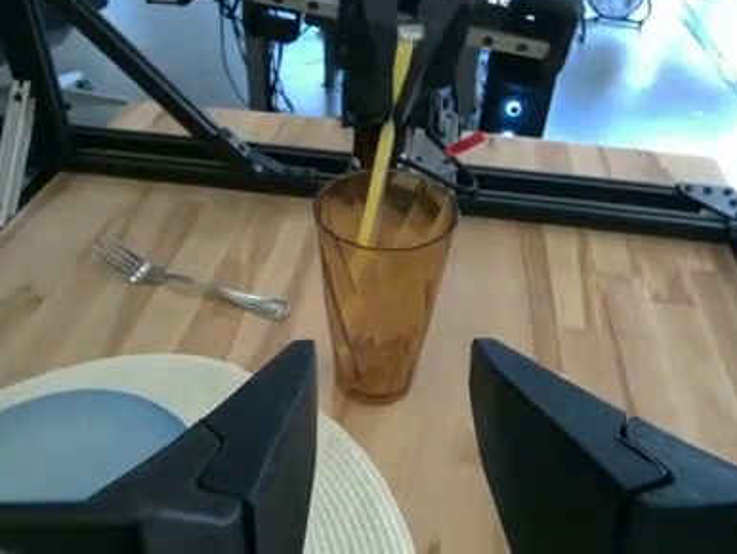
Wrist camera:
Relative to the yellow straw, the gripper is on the left.
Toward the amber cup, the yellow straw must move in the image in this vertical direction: down.
